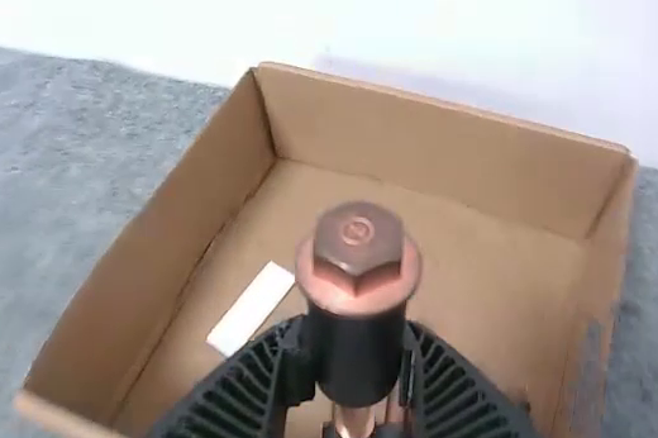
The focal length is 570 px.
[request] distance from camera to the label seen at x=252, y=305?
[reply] about 11.1 in
